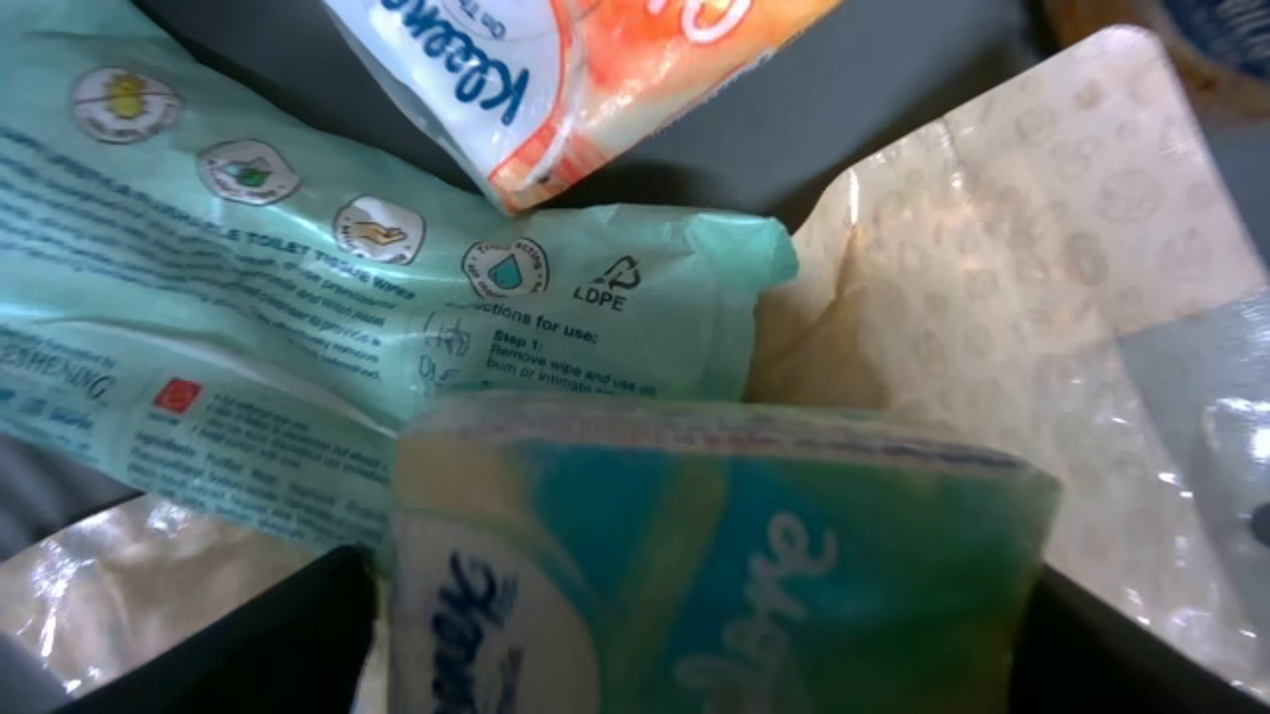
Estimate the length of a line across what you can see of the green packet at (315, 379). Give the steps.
True span ≈ 6.0 cm
Edges: (265, 528), (390, 160)
Apparent span = √((390 - 265)² + (528 - 160)²) = 389 px
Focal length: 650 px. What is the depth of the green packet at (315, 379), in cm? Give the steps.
Depth = focal length × true span / apparent span = 650 × 6.0 / 389 = 10.0 cm
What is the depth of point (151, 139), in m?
0.087
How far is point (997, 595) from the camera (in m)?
0.072
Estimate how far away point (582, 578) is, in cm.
6.6
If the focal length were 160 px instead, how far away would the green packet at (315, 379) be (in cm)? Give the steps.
Depth = focal length × true span / apparent span = 160 × 6.0 / 389 = 2.5 cm
